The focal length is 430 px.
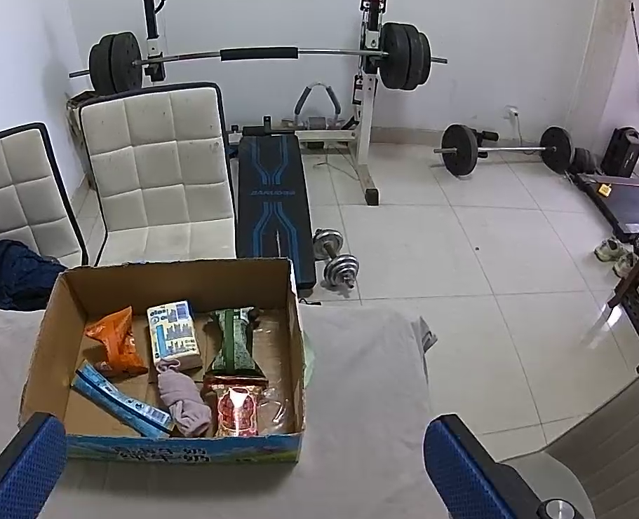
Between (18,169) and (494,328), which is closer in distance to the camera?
(18,169)

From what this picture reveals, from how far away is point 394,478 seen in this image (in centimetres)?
47.1

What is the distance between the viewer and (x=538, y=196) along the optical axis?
2211 millimetres

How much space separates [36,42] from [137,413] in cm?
167.9

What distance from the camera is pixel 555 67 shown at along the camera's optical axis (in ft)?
6.847

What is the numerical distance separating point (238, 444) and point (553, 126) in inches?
107.38

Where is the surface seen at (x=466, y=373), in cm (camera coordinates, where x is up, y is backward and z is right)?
(-37.1, -137.4, 50.8)

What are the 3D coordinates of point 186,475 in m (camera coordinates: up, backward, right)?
(-0.255, -0.448, -0.150)

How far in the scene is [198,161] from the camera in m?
1.100

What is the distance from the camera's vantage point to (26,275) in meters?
0.936

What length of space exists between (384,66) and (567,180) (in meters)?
1.466

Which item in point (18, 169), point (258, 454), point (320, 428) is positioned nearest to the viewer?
point (258, 454)

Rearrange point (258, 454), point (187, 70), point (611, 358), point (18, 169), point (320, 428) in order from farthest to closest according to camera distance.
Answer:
1. point (187, 70)
2. point (611, 358)
3. point (18, 169)
4. point (320, 428)
5. point (258, 454)

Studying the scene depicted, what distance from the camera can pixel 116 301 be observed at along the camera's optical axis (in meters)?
0.571

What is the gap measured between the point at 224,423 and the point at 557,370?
1404mm

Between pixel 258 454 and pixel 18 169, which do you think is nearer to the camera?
pixel 258 454

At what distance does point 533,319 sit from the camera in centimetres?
157.3

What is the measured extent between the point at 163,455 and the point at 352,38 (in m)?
2.024

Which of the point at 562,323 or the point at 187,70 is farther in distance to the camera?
the point at 187,70

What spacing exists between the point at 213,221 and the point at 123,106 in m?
0.420

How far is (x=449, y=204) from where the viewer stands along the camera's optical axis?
2.052 meters

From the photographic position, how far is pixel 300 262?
152.8cm

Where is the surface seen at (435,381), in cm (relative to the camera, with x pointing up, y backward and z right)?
(-38.7, -134.6, 38.7)
